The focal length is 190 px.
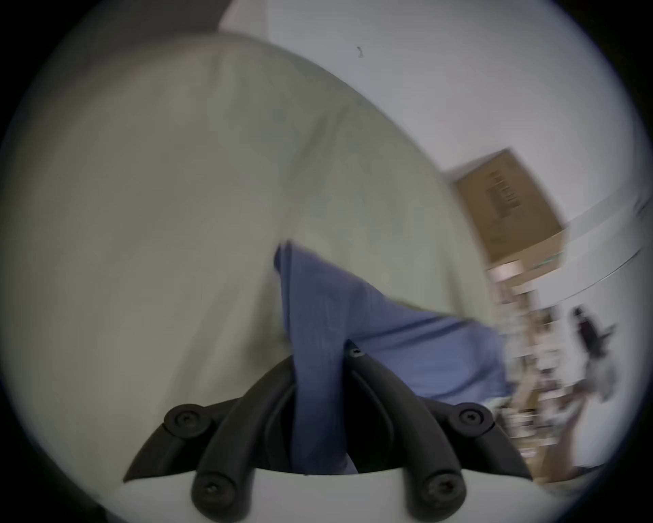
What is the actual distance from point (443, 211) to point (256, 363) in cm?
65.0

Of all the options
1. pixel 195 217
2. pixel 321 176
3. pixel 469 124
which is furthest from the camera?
pixel 469 124

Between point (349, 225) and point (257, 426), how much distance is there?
20.7 centimetres

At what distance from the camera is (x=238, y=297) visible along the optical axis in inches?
5.01

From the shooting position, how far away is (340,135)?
0.314 meters

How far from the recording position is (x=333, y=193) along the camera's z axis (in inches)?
8.95

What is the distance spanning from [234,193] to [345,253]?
124 mm

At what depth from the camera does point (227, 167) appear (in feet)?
0.501

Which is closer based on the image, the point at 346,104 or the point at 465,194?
the point at 346,104

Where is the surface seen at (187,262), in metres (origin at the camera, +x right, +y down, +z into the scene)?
(-0.097, 0.000, 0.113)

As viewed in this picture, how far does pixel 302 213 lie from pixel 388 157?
364mm

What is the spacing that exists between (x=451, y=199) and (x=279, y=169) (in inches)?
35.90

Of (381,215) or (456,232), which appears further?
(456,232)

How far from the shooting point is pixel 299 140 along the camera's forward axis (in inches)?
9.07

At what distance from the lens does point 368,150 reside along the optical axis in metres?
0.360

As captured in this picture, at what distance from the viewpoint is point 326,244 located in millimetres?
191

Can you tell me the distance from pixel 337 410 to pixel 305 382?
0.023 metres

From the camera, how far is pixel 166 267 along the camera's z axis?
10.2 cm

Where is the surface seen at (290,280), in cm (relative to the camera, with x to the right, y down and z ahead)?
(-2.8, 1.4, 14.7)

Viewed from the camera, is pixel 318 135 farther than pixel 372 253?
Yes

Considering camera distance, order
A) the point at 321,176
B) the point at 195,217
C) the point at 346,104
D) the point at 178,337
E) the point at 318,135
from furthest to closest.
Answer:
the point at 346,104, the point at 318,135, the point at 321,176, the point at 195,217, the point at 178,337

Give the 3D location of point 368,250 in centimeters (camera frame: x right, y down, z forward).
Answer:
(4.9, -1.4, 22.6)

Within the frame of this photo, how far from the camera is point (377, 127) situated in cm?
50.6
